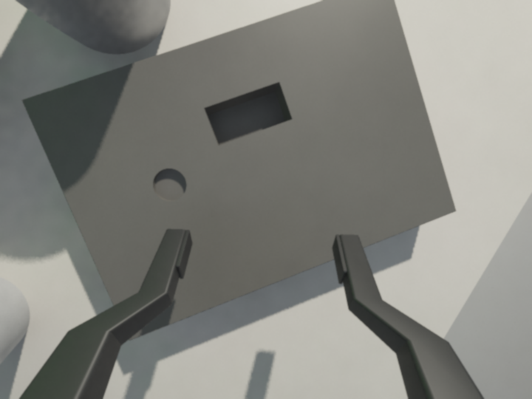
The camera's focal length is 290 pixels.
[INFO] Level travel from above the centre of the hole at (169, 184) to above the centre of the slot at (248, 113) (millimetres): 56
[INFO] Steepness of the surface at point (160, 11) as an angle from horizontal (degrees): 84
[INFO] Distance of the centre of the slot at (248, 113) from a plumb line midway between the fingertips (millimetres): 60
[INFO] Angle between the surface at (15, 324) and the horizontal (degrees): 79
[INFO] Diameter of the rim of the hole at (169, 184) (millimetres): 17
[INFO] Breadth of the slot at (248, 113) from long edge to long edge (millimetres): 21
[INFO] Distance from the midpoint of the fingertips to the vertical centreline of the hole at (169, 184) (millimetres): 51
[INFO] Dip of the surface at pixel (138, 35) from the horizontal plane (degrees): 84
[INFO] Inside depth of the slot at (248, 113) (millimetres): 18
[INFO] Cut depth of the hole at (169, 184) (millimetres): 4
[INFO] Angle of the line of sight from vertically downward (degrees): 7
